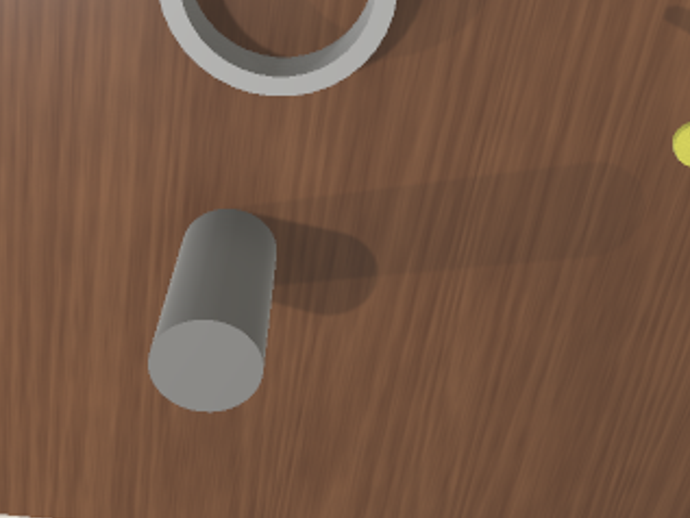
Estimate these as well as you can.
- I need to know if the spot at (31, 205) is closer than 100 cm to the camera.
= yep
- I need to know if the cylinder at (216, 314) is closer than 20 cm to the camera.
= nope
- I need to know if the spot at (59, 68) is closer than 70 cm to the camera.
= yep
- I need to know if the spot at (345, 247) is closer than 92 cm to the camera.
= yep
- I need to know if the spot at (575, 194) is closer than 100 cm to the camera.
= yep
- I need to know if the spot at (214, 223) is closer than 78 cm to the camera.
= yep
